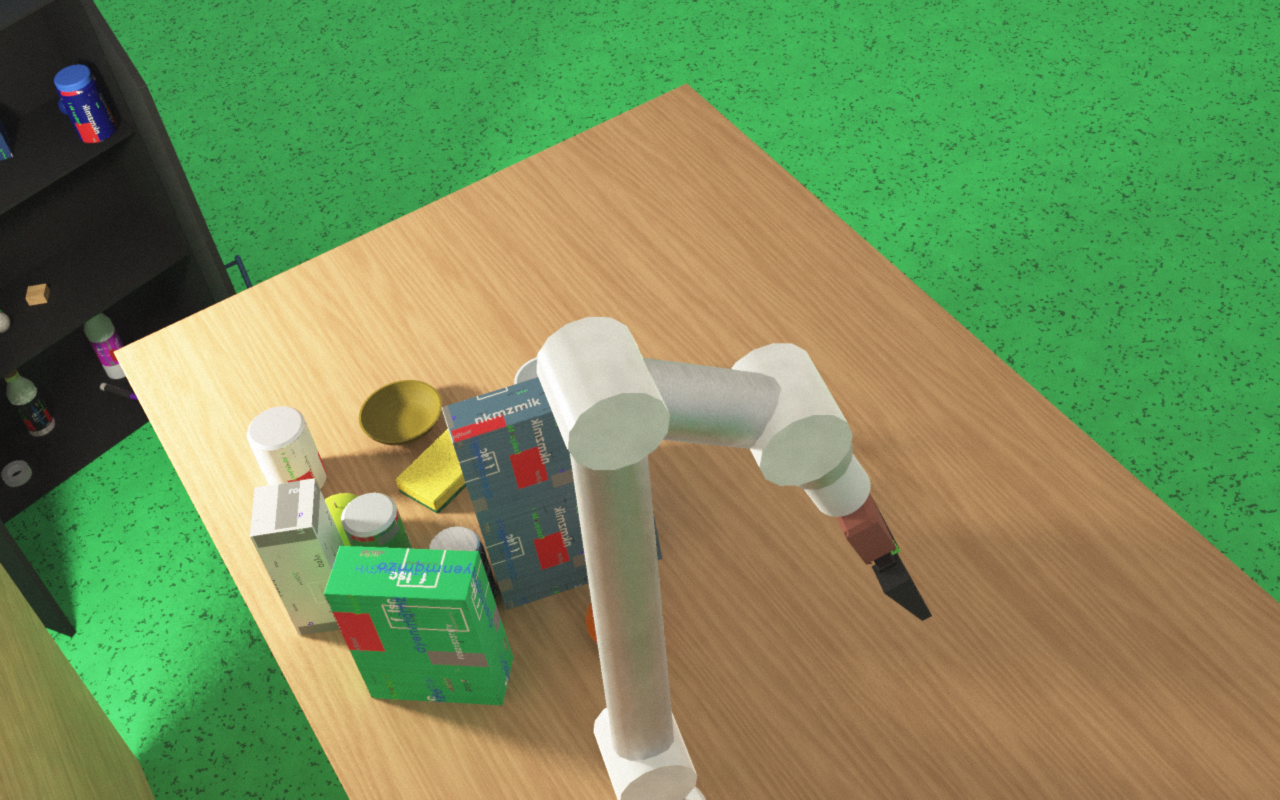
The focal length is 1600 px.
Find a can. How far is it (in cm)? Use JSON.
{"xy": [285, 447], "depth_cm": 197.6}
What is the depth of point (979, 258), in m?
3.470
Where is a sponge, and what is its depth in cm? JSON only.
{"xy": [433, 476], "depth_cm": 201.9}
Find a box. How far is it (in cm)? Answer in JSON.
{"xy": [297, 549], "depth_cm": 178.9}
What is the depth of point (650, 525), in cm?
128.3
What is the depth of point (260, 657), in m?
2.989
